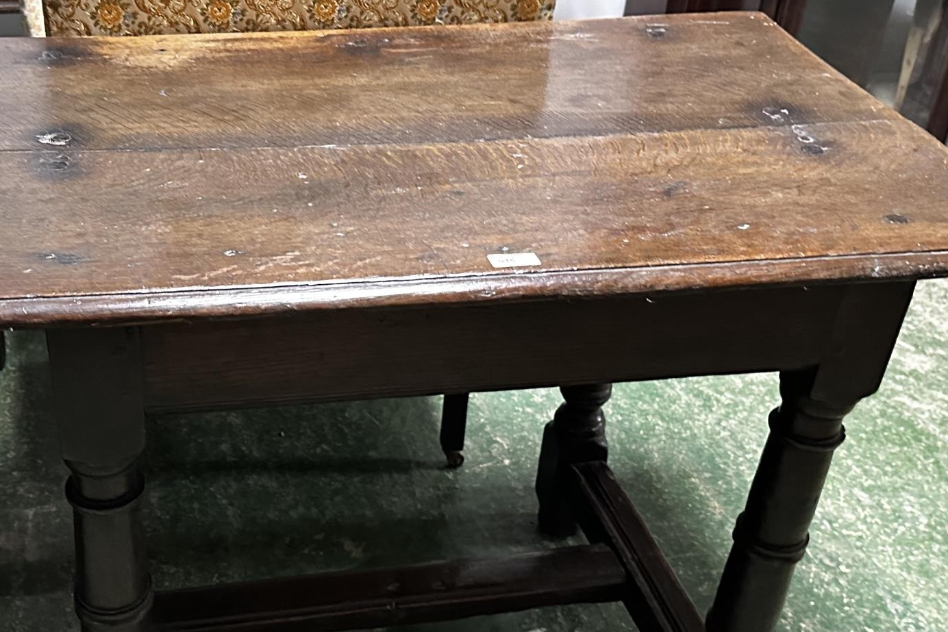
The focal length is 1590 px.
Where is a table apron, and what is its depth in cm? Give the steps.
Location: (480, 346)
Endpoints: (146, 367), (835, 326)
Apparent span = sqrt((835 - 146)^2 + (367 - 326)^2) = 690 px
Real span ≈ 54.1 cm
Distance from the camera = focal length * real span / apparent span = 1590 * 54.1 / 690 = 124.7 cm
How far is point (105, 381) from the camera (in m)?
1.20
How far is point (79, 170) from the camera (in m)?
1.27
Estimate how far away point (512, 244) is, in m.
1.19
